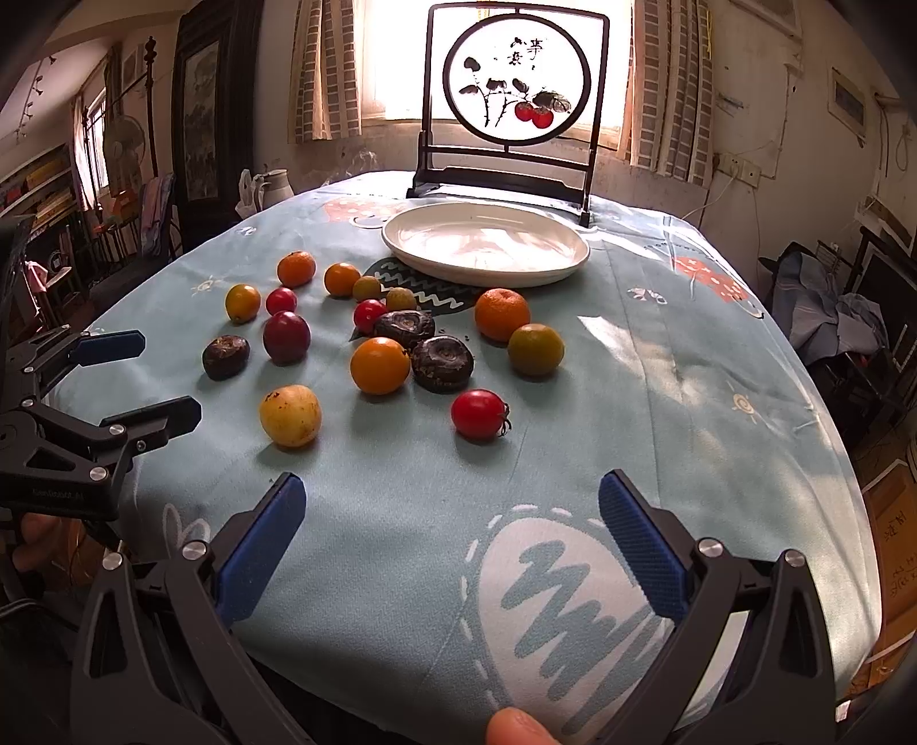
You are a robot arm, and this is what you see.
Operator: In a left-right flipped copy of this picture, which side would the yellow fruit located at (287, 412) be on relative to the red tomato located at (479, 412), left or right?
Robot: right
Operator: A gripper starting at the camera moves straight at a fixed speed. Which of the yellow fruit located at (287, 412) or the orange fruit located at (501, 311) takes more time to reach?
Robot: the orange fruit
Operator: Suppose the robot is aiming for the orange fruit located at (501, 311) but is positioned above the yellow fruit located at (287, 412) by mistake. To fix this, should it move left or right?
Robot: right
